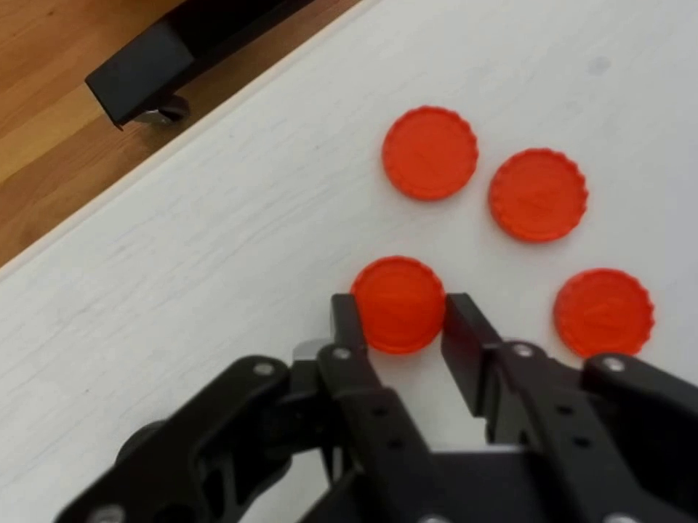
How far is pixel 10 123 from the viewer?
0.784 meters

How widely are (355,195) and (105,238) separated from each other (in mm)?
85

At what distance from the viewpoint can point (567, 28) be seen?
0.189 m

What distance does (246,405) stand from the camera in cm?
10.5

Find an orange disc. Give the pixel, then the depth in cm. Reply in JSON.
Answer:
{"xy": [399, 305], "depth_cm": 17.3}

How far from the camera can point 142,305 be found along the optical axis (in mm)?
174

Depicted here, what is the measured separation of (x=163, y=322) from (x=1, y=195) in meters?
0.776

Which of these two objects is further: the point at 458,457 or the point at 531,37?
the point at 531,37

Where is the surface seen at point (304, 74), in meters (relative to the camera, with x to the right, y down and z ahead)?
(-0.015, -0.064, 0.182)

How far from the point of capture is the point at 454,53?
0.186 meters

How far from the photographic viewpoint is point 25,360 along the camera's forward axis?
17.1 centimetres

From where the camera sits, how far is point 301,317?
0.178 metres

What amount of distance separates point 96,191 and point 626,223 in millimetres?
772

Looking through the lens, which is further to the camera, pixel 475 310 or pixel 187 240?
pixel 187 240

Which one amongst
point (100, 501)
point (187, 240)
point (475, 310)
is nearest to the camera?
point (100, 501)

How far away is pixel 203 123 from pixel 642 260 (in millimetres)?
157

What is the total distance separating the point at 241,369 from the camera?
117 mm

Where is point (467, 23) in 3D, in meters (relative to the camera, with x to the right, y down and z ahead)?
(0.040, -0.081, 0.187)
